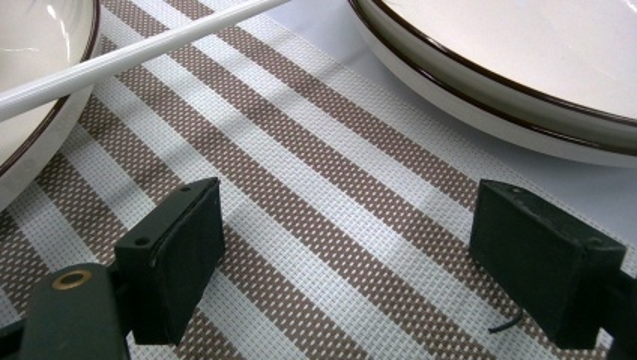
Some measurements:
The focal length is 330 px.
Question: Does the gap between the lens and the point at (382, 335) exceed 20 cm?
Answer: No

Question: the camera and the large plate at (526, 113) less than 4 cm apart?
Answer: No

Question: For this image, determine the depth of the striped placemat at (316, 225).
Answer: 10.5 cm

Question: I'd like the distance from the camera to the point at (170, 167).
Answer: 11.4 cm

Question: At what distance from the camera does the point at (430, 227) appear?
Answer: 10.5 cm

